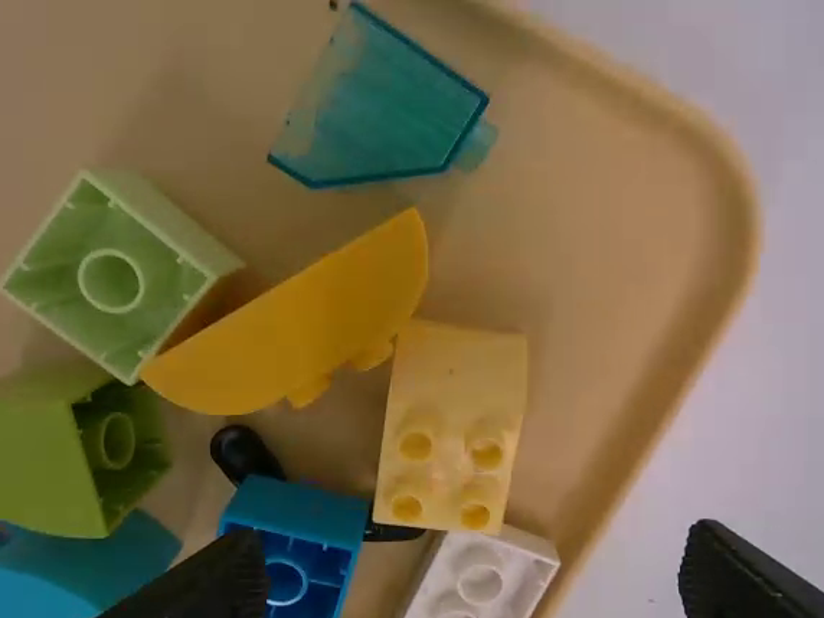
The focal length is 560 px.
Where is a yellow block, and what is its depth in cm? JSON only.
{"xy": [454, 424], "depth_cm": 13.4}
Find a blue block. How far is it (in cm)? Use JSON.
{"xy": [296, 559], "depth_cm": 13.1}
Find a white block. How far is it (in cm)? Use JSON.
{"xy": [464, 612], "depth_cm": 15.7}
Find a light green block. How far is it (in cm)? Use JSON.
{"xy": [117, 275], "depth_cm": 11.8}
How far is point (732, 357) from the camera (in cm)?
15.4
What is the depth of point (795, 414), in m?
0.159
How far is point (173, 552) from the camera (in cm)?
15.4
